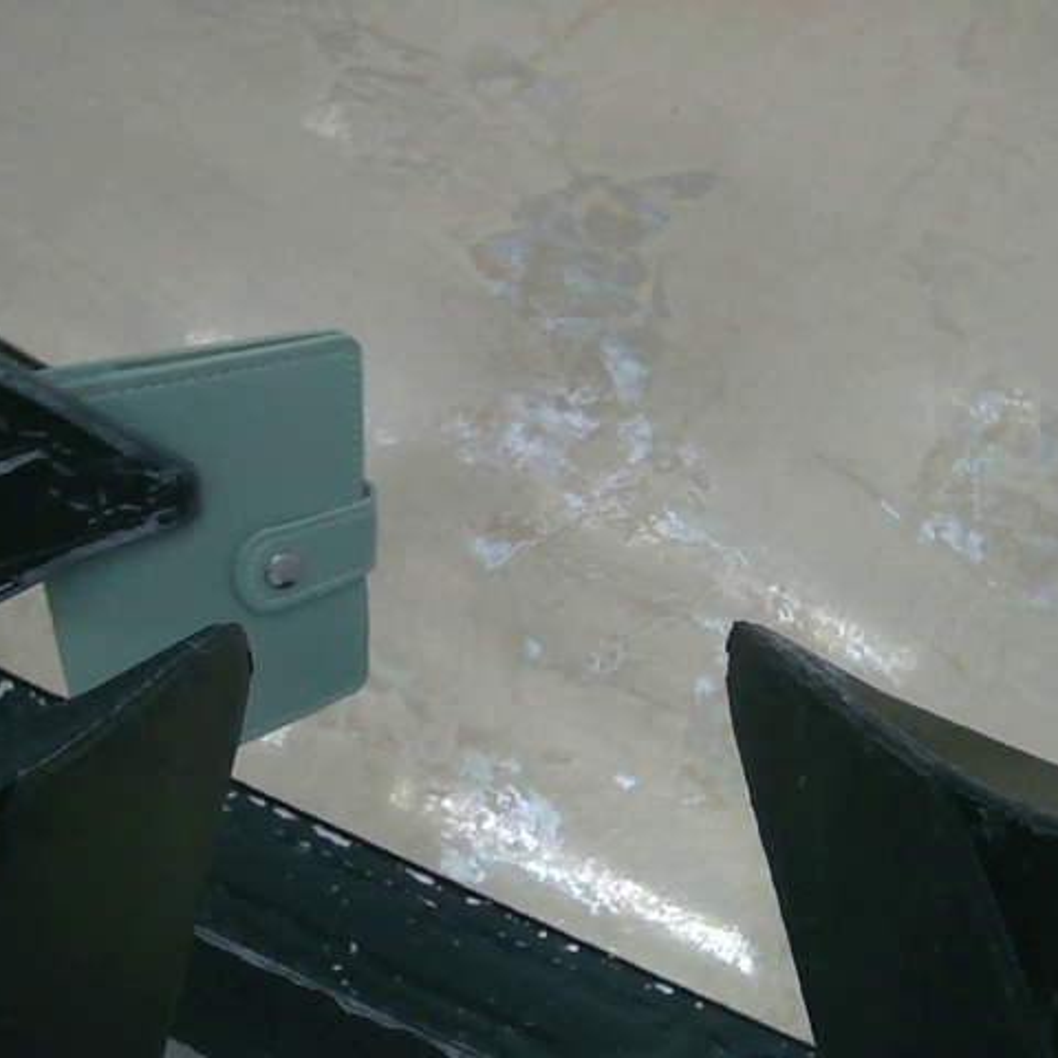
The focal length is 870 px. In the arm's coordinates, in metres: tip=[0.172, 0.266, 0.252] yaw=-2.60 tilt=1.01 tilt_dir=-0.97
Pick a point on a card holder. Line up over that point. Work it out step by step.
Card holder: at (272, 560)
Where the gripper would land: (540, 650)
Gap right in the picture ≈ -0.056 m
Gap up in the picture ≈ 0.021 m
Picture right, in the arm's axes = (cos(yaw), sin(yaw)) = (cos(-2.60), sin(-2.60)) = (-0.857, -0.516)
Picture up, in the arm's axes = (-sin(yaw), cos(yaw)) = (0.516, -0.857)
Move = gap right · picture right + gap up · picture up = -0.056 · (-0.857, -0.516) + 0.021 · (0.516, -0.857) = (0.059, 0.011) m
Goal = tip + move = (0.172, 0.266) + (0.059, 0.011) = (0.231, 0.277) m
Distance to move = √(0.059² + 0.011²) = 0.060 m
Lined up before the move (within 0.02 m)? 0.060 ≥ 0.02, so no
